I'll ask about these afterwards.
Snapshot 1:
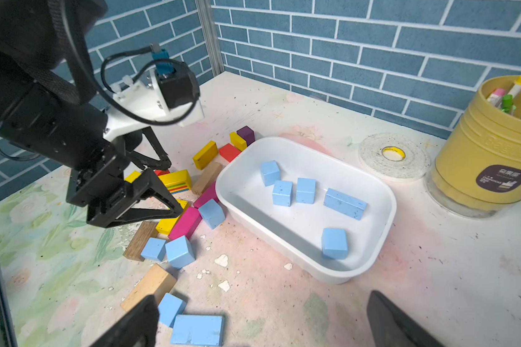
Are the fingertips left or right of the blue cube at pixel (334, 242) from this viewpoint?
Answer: Left
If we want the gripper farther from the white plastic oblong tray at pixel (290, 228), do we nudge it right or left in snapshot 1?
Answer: Left
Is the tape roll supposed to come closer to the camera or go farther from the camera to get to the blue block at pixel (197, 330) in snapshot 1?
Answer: Closer
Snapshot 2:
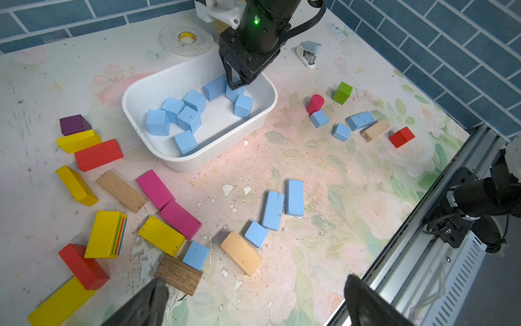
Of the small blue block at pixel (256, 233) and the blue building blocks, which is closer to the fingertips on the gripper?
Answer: The small blue block
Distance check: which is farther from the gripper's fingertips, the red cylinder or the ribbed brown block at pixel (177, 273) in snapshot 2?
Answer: The red cylinder
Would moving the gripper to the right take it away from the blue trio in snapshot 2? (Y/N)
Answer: N
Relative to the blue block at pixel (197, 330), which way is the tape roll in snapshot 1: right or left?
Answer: Right
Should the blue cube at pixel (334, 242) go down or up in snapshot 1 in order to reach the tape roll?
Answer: Up
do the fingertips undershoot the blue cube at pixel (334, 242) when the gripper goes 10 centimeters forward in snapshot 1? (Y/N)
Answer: Y
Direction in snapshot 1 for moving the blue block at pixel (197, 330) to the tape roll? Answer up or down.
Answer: Up
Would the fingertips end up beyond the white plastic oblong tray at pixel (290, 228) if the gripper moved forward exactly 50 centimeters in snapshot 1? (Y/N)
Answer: Y
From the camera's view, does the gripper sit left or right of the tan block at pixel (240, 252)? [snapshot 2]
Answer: Right
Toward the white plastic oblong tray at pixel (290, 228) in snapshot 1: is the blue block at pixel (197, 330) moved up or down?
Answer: Up
